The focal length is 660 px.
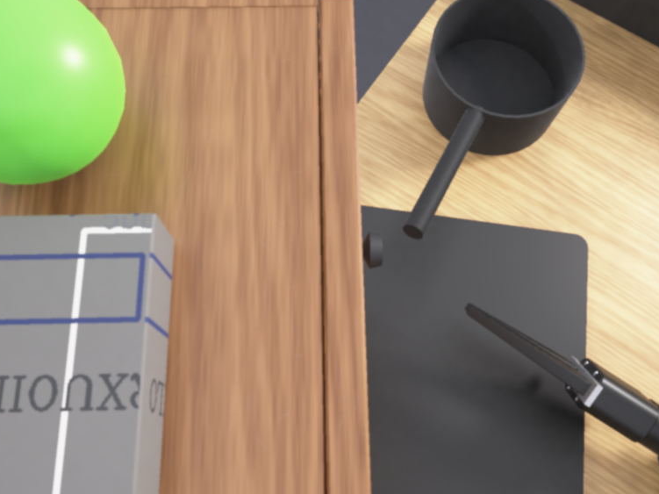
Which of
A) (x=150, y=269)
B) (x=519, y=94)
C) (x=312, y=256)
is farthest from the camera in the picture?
(x=519, y=94)

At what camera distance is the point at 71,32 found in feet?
0.660

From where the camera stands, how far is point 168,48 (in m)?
0.264

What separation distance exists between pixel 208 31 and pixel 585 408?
0.502 meters

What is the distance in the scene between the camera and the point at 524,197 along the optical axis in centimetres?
77.6

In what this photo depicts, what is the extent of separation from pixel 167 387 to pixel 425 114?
648mm

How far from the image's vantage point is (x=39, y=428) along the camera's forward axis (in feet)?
0.626

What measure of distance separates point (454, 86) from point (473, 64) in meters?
0.040

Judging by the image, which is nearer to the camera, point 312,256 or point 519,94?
point 312,256

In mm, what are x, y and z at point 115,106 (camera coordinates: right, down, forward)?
(-71, -46, 219)

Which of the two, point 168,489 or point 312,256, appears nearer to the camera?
point 168,489

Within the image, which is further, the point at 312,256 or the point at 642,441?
the point at 642,441

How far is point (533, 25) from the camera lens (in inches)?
31.12

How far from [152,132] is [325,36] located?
0.258ft

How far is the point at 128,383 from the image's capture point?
0.640ft

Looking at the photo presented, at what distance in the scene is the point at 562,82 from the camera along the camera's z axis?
78.7 cm

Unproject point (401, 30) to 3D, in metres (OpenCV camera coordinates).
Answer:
(0.175, -0.526, 1.605)

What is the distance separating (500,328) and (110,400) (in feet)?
1.600

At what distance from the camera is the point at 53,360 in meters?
0.197

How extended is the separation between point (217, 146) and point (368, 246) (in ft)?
0.807

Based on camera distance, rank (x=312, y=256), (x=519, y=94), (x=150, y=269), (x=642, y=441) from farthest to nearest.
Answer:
(x=519, y=94), (x=642, y=441), (x=312, y=256), (x=150, y=269)

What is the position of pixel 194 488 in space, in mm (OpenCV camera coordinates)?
(-43, 77, 212)

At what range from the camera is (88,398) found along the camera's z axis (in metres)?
0.194
